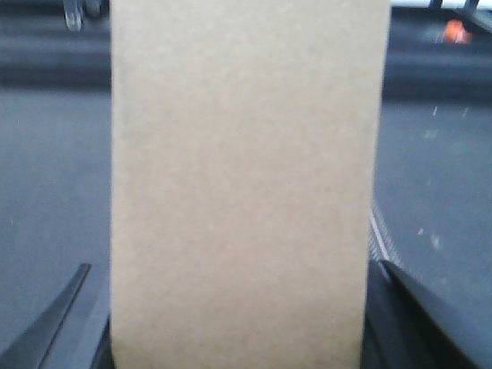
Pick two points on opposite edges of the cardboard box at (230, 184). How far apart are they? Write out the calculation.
Actual span ≈ 4.8 cm
Edge pixels: (112, 184), (372, 184)
Span in the image = 372 − 112 = 260 px
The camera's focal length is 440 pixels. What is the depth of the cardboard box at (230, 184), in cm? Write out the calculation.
Depth = focal length × actual span ÷ span in the image = 440 × 4.8 ÷ 260 = 8.1 cm
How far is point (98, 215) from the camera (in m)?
0.55
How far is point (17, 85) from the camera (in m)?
0.86
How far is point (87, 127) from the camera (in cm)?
75.4
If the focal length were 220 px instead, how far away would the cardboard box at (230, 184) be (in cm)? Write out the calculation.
Depth = focal length × actual span ÷ span in the image = 220 × 4.8 ÷ 260 = 4.1 cm
